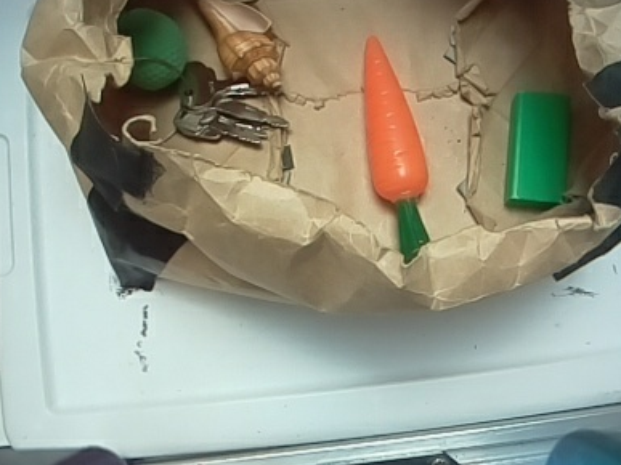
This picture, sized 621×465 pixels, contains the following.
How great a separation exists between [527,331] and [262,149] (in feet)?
0.61

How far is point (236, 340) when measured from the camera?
0.986ft

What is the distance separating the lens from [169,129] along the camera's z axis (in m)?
0.31

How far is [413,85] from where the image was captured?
0.32m

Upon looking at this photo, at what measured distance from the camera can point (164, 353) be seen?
301 mm

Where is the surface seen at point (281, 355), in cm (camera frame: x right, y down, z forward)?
(-1.7, 7.0, 29.8)

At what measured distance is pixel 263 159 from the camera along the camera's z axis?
1.013 ft

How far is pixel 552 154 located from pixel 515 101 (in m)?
0.04

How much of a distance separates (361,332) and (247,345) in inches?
2.59

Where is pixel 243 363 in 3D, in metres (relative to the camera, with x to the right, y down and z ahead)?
(-0.039, 0.074, 0.298)

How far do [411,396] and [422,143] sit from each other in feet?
0.47

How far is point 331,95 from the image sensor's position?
1.035ft

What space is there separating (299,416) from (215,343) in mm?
63

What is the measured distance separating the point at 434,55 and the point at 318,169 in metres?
0.10

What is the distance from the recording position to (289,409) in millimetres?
292

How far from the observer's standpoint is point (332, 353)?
0.30m

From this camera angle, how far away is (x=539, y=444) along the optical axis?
286mm

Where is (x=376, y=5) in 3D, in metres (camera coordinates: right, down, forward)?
(0.039, -0.135, 0.325)
